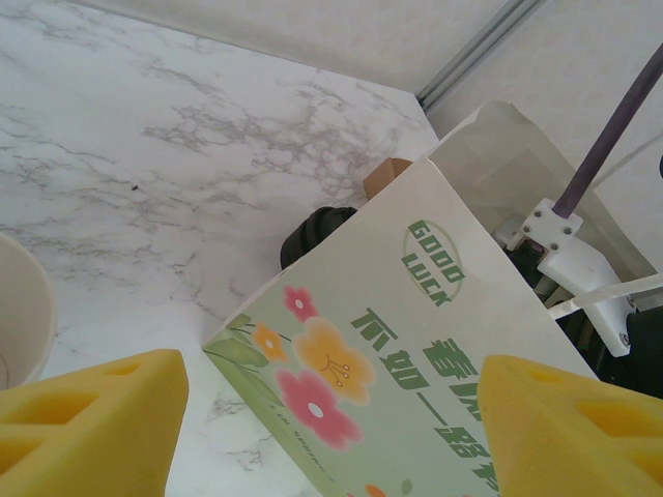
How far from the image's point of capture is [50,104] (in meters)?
0.359

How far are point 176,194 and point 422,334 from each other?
0.974ft

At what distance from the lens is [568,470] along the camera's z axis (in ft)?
0.202

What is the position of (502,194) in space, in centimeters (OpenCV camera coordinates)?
(10.3, -3.1, 24.1)

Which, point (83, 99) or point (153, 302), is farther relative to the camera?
point (83, 99)

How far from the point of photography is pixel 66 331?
28.4 cm

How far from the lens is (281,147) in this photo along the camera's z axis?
50.8 centimetres

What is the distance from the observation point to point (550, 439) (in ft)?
0.217

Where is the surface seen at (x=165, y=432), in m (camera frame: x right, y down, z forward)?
(-0.035, 0.040, 0.086)

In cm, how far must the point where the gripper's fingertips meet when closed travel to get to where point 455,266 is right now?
7.7

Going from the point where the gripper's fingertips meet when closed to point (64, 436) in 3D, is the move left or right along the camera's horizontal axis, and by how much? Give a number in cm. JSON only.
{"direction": "left", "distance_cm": 4.0}

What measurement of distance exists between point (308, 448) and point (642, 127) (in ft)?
2.162

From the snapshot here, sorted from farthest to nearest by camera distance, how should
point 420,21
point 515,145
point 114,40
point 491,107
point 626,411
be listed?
point 420,21, point 114,40, point 515,145, point 491,107, point 626,411

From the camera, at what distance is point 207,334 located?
0.341m

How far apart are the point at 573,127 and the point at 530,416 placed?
0.742 meters

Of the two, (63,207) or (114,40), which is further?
(114,40)

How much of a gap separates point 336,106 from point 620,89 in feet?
1.442

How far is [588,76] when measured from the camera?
65.0 cm

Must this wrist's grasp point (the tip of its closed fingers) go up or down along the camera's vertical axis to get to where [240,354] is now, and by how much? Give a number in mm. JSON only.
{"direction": "down", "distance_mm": 48}

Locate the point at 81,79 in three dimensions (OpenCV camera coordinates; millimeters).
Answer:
(-241, -163, 390)

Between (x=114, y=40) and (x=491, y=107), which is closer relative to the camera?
(x=491, y=107)

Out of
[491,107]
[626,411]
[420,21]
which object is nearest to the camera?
[626,411]

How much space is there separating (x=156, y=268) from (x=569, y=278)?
302 millimetres

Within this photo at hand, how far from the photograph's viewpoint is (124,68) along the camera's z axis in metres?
0.426

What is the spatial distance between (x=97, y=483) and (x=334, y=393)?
18.8 cm

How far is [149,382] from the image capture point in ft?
0.256

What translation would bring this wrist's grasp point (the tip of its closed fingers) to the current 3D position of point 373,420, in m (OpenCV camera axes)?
(0.023, 0.069, 0.133)
